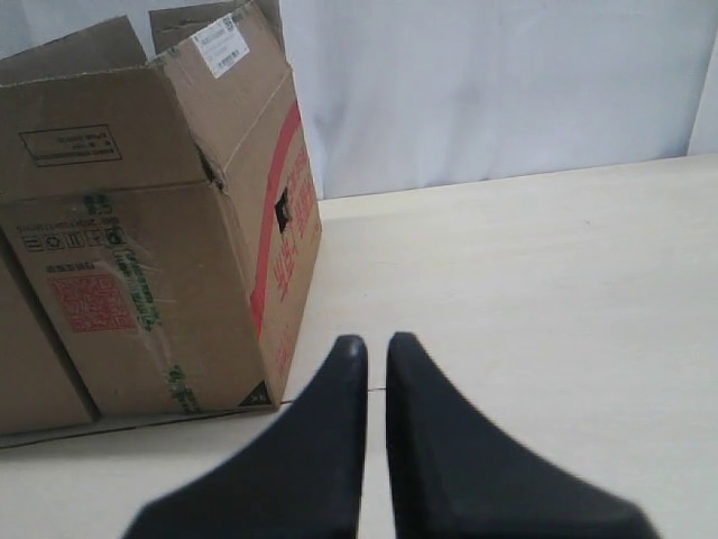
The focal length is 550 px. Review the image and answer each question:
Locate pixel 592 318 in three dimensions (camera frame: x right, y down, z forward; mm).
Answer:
(175, 53, 414)

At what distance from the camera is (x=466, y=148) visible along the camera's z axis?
26.07 inches

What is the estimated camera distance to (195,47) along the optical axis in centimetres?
31.2

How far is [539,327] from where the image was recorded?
0.412m

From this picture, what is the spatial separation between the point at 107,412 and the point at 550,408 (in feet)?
0.963

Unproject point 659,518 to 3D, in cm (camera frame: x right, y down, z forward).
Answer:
(13.7, 12.3, 25.3)

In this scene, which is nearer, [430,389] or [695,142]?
[430,389]

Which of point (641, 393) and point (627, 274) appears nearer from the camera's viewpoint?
point (641, 393)

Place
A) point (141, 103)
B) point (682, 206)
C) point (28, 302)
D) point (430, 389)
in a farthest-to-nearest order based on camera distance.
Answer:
1. point (682, 206)
2. point (28, 302)
3. point (141, 103)
4. point (430, 389)

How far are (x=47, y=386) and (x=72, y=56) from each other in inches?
10.82

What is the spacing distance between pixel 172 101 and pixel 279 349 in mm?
189

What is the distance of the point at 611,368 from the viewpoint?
0.366 metres

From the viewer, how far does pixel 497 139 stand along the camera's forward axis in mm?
657

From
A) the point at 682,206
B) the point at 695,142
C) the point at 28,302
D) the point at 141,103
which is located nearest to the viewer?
the point at 141,103

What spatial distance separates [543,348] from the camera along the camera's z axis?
0.391 m

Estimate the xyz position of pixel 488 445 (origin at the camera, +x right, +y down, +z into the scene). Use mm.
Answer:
(17, 26, 74)

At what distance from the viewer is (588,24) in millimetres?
597

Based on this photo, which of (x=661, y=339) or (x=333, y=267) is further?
(x=333, y=267)

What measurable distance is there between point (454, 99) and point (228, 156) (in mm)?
388

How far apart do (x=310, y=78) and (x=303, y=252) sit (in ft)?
0.755

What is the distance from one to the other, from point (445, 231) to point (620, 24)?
0.295 meters

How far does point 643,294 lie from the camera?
0.431m

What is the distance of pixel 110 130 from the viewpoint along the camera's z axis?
0.917 feet
